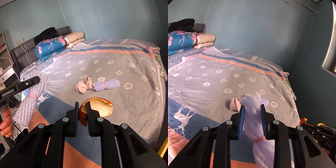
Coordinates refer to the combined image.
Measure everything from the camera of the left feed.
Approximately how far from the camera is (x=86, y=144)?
0.198 m

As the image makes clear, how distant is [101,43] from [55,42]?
887 millimetres

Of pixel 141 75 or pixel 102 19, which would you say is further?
pixel 102 19

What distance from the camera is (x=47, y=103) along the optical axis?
15.73 inches

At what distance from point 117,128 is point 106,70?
0.454 meters

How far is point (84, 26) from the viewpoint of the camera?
1691 millimetres

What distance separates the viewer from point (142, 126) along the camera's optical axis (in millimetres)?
178

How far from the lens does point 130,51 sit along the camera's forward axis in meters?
0.588

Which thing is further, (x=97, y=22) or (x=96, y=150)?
(x=97, y=22)

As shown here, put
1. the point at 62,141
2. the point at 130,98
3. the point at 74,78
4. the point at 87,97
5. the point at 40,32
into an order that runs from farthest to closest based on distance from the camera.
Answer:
the point at 40,32
the point at 74,78
the point at 87,97
the point at 130,98
the point at 62,141

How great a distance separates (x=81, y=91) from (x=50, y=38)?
153.4 cm

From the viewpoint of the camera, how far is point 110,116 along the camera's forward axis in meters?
0.261

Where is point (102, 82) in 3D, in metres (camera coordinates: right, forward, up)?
(0.085, 0.370, 0.009)

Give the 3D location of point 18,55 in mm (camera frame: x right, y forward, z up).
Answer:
(-1531, 1303, 661)

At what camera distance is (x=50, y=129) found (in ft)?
0.229

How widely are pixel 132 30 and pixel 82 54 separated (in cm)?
115.9

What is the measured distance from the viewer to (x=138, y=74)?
37.1 cm
